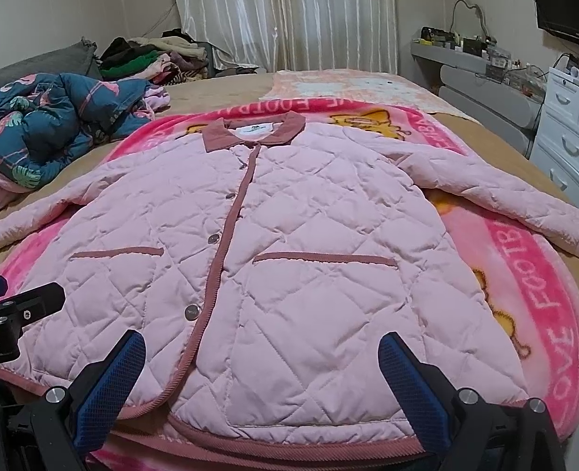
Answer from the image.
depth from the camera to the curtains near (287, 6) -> 82.3 inches
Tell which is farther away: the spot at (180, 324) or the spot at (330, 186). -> The spot at (330, 186)
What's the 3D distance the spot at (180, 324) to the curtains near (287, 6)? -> 115.1 inches
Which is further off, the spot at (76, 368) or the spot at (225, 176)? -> The spot at (225, 176)
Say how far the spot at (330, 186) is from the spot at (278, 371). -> 10.9 inches
